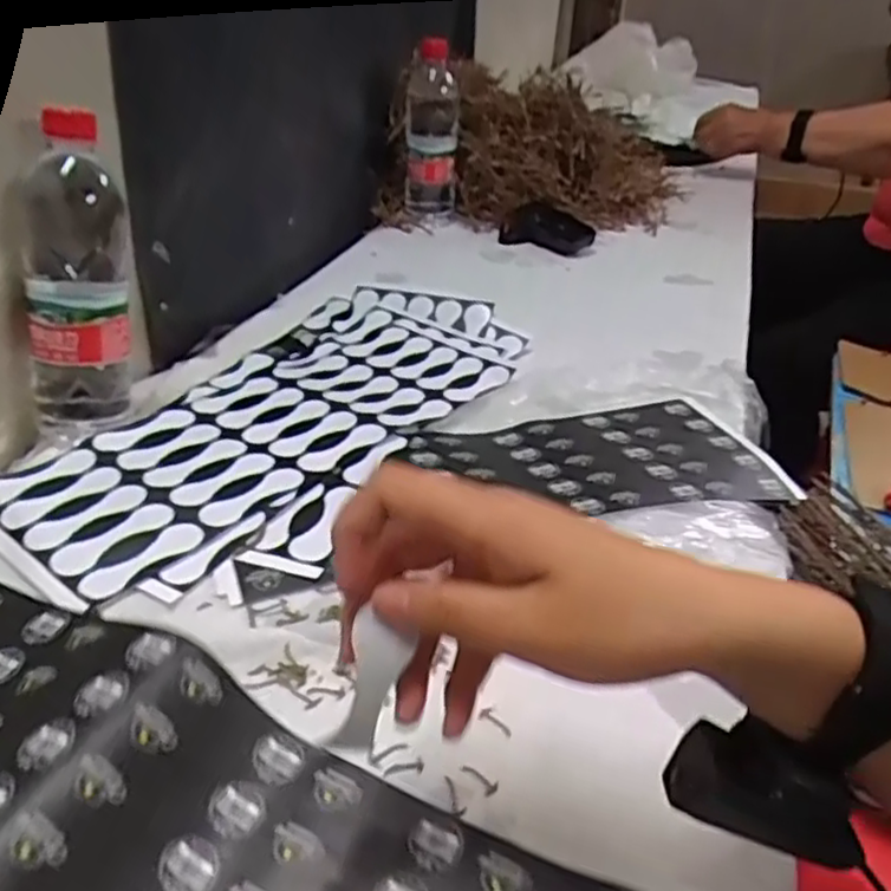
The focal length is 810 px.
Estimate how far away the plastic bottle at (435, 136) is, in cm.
104.6
